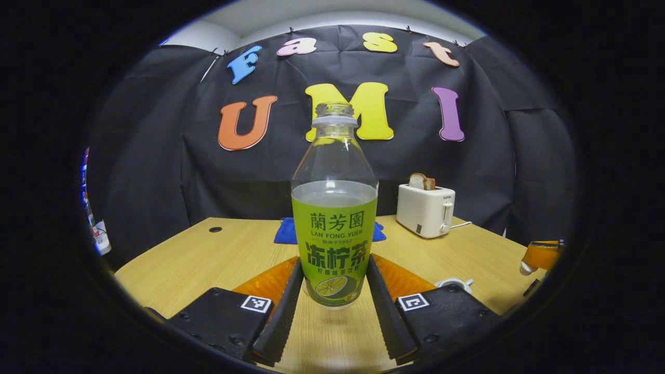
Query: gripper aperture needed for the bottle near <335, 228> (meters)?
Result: 0.052 meters
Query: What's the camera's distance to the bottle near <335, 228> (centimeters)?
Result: 9.2 centimeters
